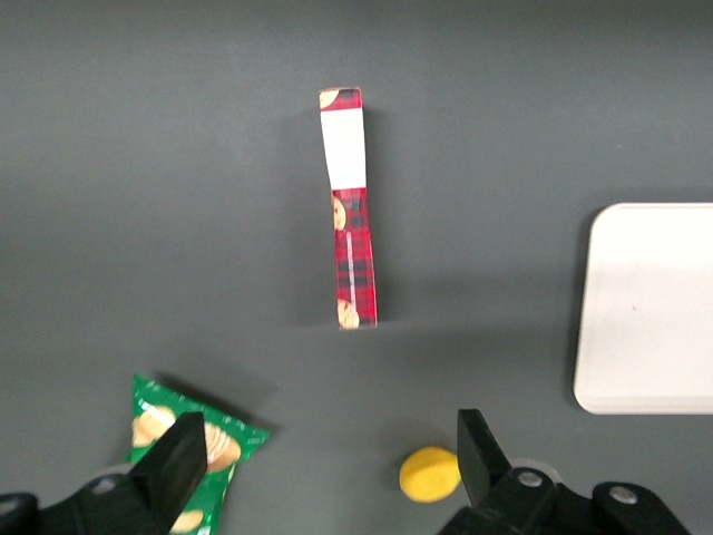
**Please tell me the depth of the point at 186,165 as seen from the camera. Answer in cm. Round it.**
It's roughly 46 cm from the lens.

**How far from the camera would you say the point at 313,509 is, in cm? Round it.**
Maybe 58 cm.

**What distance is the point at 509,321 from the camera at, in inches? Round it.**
Roughly 20 in.

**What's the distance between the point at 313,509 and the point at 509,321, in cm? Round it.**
About 36 cm apart.

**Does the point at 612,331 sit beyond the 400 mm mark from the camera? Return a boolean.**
True

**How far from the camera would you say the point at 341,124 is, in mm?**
Maybe 400 mm.

